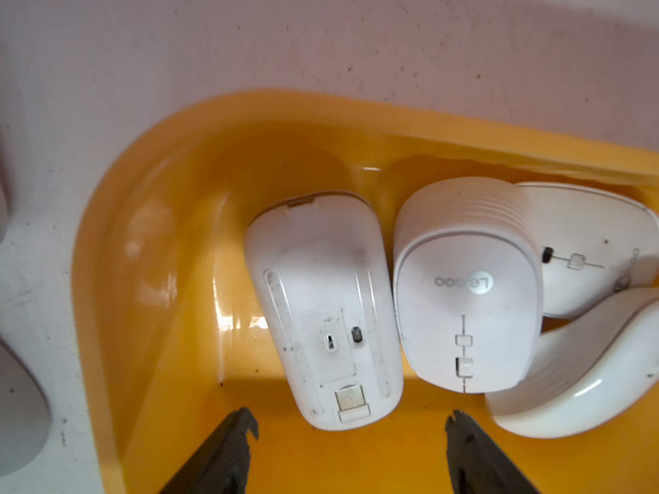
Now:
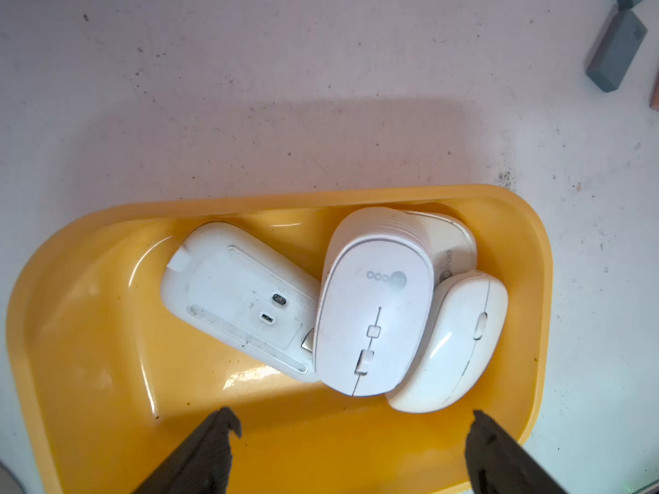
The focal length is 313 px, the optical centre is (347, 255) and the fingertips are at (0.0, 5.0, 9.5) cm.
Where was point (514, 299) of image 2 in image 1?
out of view
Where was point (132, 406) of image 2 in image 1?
[197, 361]
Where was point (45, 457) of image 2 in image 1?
[99, 397]
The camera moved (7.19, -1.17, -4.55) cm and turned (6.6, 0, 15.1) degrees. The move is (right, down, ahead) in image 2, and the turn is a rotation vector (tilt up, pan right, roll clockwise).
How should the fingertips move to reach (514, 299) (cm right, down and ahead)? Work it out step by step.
In image 1: out of view, so can't triangulate
Estimated depth ≈ 18.9 cm
Right of the camera ≈ 10.1 cm
Down from the camera ≈ 2.5 cm
From the fingertips = (right, down, depth) - fingertips = (10.1, 2.5, 18.9) - (0.0, 5.0, 9.5) = (10.1, -2.5, 9.4) cm
If I closed now, would that point be between the fingertips? no
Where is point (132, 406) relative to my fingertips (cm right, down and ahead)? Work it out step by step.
In image 1: (197, 361)
Lens distortion: small
With the camera's turn undone = (197, 361) rotated by (-6.6, 0, -15.1) degrees = (228, 441)
Shift in x = 228 - 132 = 96 px
Pixels from centre = 228 - 347 = -119 px
Depth = (focal length × move right - pixels from centre × move ahead) / shift = (313 × 7.19 - (-119) × (-4.55)) / 96 = (2250.47 - 541.45) / 96 = 1709.02 / 96 = 17.8 cm
Right of the camera ≈ -12.3 cm
Down from the camera ≈ 8.1 cm
From the fingertips = (right, down, depth) - fingertips = (-12.3, 8.1, 17.8) - (0.0, 5.0, 9.5) = (-12.3, 3.1, 8.3) cm
If I closed now, would that point be between the fingertips? no
